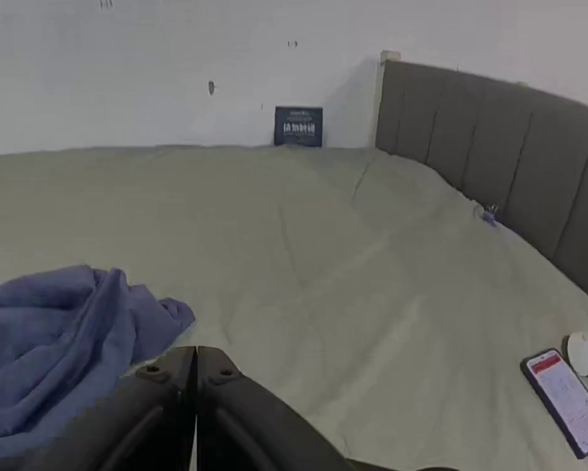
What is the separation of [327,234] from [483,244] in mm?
300

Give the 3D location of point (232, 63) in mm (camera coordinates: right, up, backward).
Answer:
(-178, 546, -1042)

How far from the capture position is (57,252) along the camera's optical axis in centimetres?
46.3

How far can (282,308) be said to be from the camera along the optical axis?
45.4cm

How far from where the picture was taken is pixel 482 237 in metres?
0.64

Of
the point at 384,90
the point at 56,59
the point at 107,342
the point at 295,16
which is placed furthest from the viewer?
the point at 384,90

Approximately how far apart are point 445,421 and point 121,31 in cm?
118.9

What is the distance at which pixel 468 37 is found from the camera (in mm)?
1249

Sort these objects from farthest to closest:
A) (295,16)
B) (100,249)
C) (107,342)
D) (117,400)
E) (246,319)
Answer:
1. (295,16)
2. (100,249)
3. (246,319)
4. (107,342)
5. (117,400)

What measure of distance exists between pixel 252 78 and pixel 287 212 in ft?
2.03

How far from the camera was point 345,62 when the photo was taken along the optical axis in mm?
1153

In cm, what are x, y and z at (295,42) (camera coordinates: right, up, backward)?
(3.1, 62.5, -106.9)

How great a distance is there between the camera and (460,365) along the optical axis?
0.40m

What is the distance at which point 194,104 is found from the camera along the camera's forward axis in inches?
41.93

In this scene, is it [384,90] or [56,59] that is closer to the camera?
[56,59]

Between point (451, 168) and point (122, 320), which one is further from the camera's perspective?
point (451, 168)

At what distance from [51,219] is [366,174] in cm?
74.8

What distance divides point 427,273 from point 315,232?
204 mm

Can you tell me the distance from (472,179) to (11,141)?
4.524ft

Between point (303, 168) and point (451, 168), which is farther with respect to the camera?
point (303, 168)

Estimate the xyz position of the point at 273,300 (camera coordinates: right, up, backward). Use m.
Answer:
(-0.024, -0.085, -0.467)

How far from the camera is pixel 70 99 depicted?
919 millimetres

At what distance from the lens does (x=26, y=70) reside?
2.691ft
